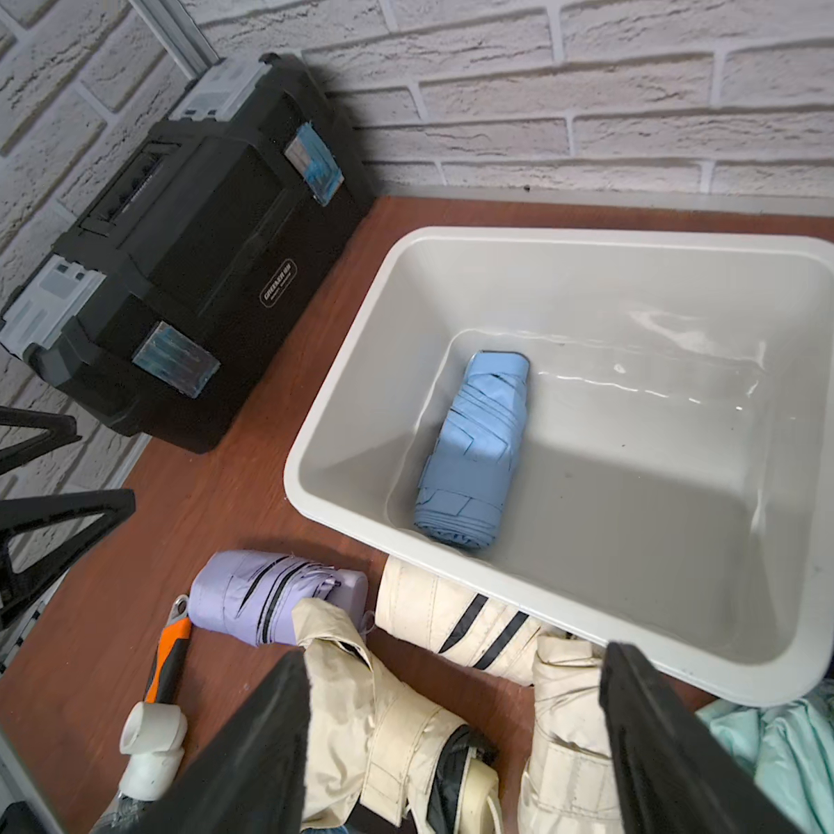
Work out how far the storage box seen at [668, 542] is from the camera's viewpoint. Use a full sentence.
The depth at the storage box seen at [668, 542] is 33.6 centimetres.

Looking at the image, is the storage box seen at [668, 542] situated on the gripper's left or right? Use a full sentence.
To center on the storage box seen at [668, 542], the arm must translate right.

